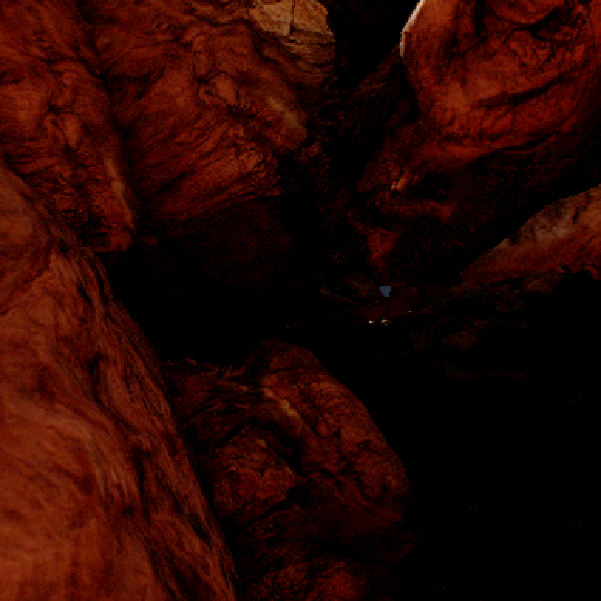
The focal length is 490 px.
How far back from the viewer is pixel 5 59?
40.2 ft

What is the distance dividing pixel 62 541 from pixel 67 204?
31.8 ft

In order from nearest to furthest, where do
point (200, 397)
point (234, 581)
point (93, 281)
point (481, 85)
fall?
point (481, 85)
point (234, 581)
point (93, 281)
point (200, 397)

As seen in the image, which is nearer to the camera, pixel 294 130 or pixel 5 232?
pixel 5 232

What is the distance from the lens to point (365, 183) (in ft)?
39.2

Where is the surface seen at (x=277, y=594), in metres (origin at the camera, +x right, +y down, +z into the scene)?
(-0.63, 6.39, 11.84)

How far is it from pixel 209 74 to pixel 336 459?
11.9 meters

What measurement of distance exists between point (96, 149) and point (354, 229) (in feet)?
27.1

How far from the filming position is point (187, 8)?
48.7 ft

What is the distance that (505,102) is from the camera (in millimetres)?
9339

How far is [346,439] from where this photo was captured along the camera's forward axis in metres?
14.0

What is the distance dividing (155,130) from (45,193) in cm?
399

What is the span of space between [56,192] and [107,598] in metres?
10.4

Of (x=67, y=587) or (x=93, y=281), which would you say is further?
(x=93, y=281)

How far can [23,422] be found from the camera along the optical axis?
25.1 feet

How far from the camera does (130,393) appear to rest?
11067mm

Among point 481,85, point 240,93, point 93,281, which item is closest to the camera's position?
point 481,85

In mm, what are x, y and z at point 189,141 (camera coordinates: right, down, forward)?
(-3566, -5080, 14898)

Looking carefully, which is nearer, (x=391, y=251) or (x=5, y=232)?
(x=5, y=232)

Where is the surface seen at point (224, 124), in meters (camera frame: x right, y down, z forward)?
(-2.44, -5.64, 15.02)

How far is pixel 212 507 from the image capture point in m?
12.5

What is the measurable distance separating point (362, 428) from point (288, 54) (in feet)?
41.1

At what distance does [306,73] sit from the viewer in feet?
55.5
